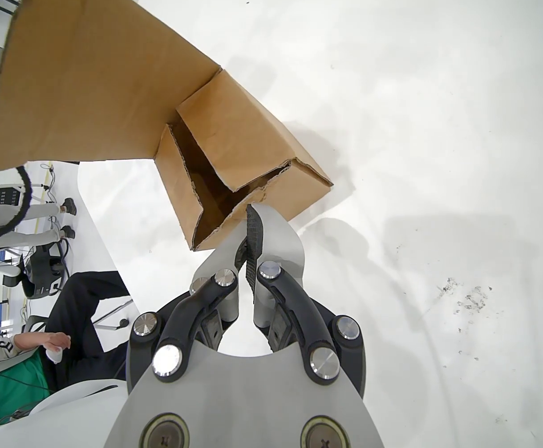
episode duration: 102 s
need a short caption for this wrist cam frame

Gripper at an open cardboard box

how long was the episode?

102 s

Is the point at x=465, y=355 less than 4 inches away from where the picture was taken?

nope

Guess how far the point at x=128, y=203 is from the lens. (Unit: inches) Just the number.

12.4

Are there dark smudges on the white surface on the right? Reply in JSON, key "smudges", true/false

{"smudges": true}

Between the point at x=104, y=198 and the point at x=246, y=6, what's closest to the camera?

point at x=246, y=6

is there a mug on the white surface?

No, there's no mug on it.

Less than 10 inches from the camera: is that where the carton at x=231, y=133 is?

yep

